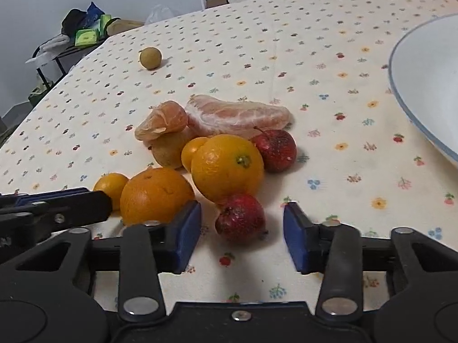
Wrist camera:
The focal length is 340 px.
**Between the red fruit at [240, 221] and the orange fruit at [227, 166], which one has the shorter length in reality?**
The red fruit

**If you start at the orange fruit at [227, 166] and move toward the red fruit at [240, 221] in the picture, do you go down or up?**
Down

